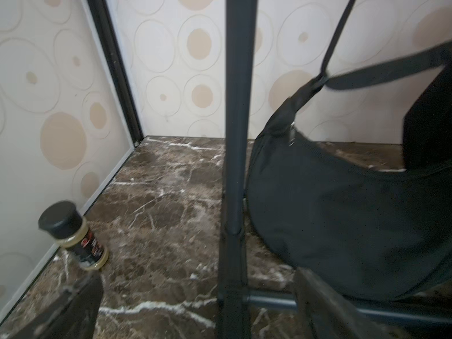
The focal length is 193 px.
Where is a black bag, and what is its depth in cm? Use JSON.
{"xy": [343, 209], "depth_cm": 26.6}
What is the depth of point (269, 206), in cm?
28.4
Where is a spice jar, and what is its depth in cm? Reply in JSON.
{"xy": [74, 235], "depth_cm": 23.9}
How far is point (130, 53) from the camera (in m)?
0.49
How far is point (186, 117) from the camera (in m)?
0.56
